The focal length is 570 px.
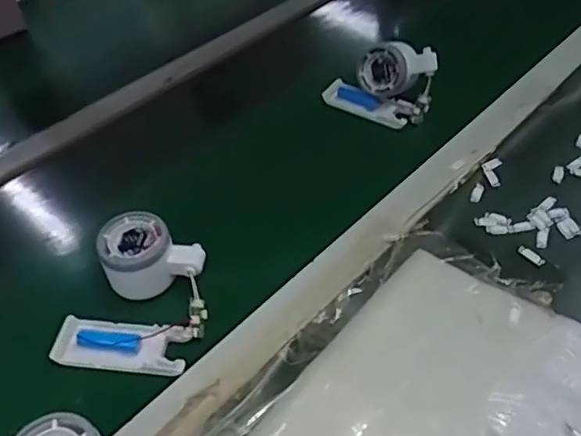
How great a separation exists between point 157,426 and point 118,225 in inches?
6.59

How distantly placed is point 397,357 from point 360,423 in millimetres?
62

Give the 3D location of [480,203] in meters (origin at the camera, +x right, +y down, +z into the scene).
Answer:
(0.184, -0.014, 0.551)

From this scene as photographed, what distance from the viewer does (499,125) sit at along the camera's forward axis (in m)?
0.606

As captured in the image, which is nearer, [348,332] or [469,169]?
[348,332]

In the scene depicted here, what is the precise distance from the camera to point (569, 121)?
2.019 ft

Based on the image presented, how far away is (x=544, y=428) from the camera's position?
15.62 inches

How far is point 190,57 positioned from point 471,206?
405 mm

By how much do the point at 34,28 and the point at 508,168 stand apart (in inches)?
25.99

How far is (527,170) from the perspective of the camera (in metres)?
0.570

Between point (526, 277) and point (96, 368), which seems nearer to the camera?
point (96, 368)

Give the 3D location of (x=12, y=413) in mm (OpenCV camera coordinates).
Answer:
(-204, 143, 417)

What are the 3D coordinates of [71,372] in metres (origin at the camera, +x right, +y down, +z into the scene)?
(-0.167, 0.118, 0.435)

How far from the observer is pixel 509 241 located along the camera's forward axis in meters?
0.513

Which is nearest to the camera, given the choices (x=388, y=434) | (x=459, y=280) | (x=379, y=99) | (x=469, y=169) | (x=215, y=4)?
(x=388, y=434)

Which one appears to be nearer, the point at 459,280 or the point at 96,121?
the point at 459,280

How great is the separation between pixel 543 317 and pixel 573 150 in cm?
23.6

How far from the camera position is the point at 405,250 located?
506mm

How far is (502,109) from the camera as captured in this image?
62.5cm

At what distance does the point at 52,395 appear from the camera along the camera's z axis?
424mm

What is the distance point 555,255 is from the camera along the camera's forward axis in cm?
50.5

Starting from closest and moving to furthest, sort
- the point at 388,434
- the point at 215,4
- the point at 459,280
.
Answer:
the point at 388,434
the point at 459,280
the point at 215,4

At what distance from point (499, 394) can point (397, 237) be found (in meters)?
0.156
